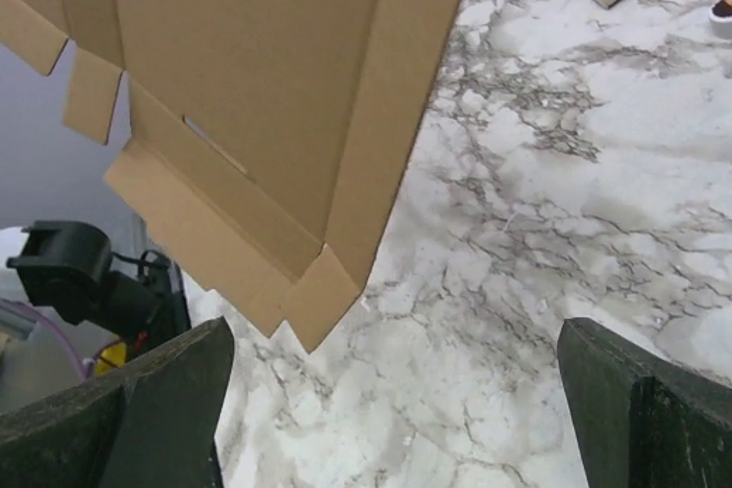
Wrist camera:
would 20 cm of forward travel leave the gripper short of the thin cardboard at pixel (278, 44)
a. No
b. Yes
a.
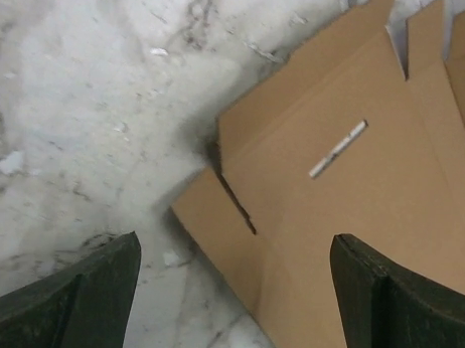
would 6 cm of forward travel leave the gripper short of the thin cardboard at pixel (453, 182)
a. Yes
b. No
a.
